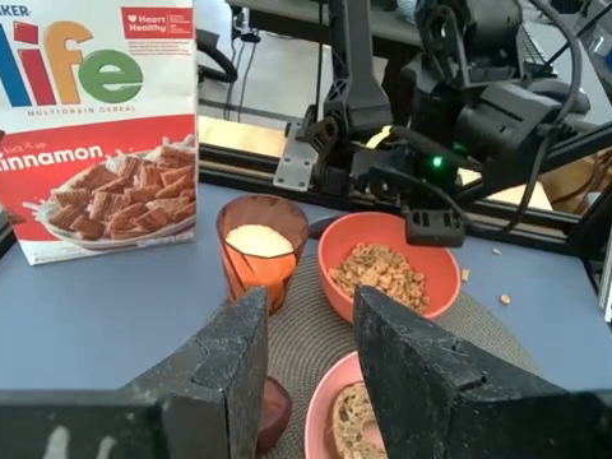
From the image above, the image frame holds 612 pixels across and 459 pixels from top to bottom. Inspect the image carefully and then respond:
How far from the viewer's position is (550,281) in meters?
0.55

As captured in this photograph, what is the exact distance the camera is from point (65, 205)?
1.331ft

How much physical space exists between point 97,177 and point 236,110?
1.94 metres

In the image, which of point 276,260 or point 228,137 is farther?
point 228,137

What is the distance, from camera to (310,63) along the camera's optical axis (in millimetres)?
2814

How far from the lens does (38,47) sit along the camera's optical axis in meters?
0.30

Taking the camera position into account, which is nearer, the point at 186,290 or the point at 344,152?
the point at 186,290

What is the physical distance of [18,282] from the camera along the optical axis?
0.43 meters

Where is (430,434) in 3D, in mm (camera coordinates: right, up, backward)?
(20, -34, -68)

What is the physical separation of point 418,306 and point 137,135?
33.6 cm

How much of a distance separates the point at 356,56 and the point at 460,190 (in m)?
0.22

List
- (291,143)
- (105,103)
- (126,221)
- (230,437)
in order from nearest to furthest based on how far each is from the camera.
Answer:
1. (230,437)
2. (105,103)
3. (126,221)
4. (291,143)

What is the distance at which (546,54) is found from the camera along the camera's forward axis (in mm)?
911

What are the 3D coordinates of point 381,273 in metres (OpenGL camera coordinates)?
(0.085, -0.050, -0.471)

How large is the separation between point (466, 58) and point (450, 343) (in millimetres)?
347

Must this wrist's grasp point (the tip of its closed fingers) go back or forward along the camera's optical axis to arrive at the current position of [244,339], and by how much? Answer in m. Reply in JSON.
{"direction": "back", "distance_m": 0.038}

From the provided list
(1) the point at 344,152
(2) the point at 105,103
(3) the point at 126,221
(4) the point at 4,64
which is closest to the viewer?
(4) the point at 4,64

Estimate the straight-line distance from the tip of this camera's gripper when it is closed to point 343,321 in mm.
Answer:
357

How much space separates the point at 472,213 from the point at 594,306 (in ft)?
0.62

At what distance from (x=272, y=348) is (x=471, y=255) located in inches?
12.13

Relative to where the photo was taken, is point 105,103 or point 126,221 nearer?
point 105,103

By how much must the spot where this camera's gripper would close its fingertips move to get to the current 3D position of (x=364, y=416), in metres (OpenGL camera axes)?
(0.047, -0.144, -0.254)

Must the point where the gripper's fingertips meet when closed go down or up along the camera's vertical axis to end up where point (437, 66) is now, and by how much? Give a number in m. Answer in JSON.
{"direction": "up", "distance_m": 0.159}

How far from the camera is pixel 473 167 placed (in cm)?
38.3

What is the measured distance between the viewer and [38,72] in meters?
0.31

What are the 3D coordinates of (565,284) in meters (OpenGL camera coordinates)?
(0.335, -0.072, -0.550)

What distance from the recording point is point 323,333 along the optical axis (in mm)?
442
